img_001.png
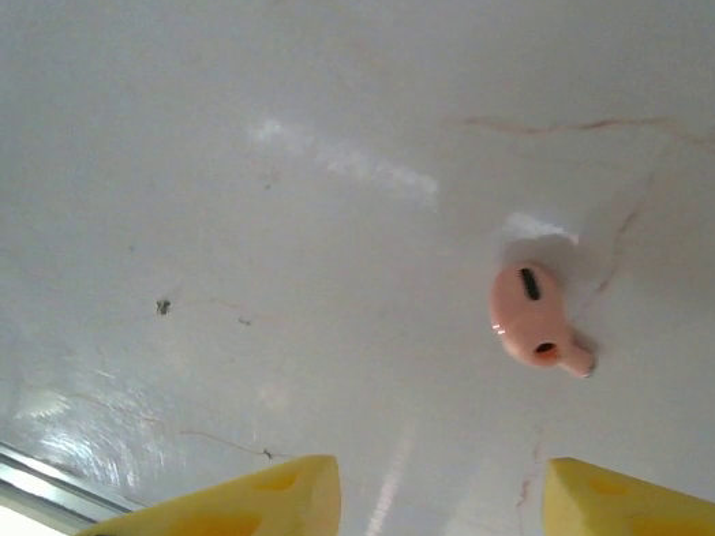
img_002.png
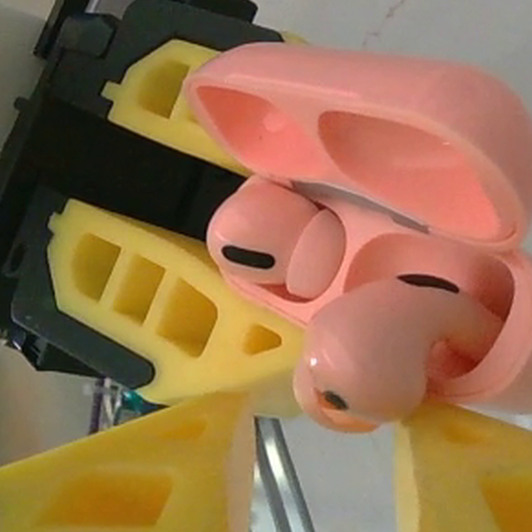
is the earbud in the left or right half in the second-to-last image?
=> right
